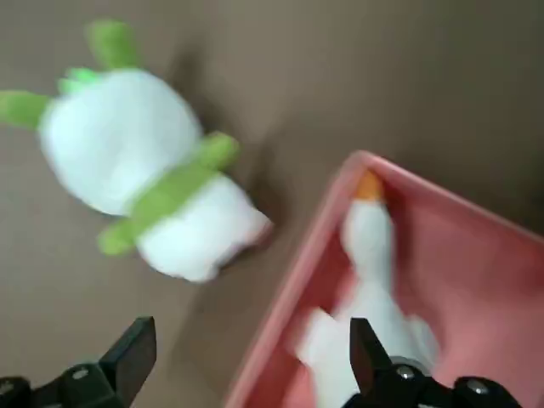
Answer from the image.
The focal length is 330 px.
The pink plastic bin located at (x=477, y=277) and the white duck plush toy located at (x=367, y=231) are 0.19 m apart.
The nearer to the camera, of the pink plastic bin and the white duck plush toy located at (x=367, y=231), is the white duck plush toy.
